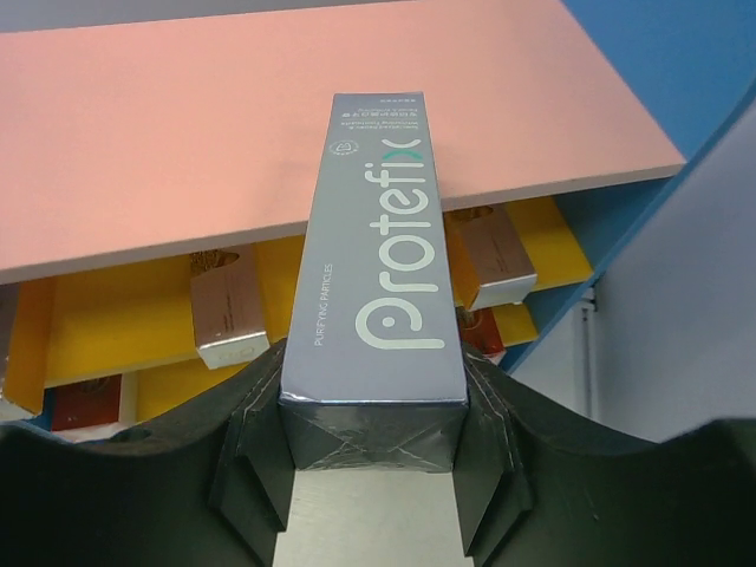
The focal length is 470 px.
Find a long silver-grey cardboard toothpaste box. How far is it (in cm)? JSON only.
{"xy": [373, 390], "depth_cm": 10.8}
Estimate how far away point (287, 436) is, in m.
0.11
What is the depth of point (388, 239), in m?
0.14
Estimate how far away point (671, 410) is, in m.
0.51
